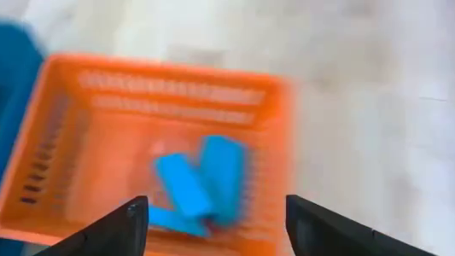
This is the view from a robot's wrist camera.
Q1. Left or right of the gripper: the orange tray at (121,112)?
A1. left

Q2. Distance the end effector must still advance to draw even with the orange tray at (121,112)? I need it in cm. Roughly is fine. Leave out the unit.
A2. 12

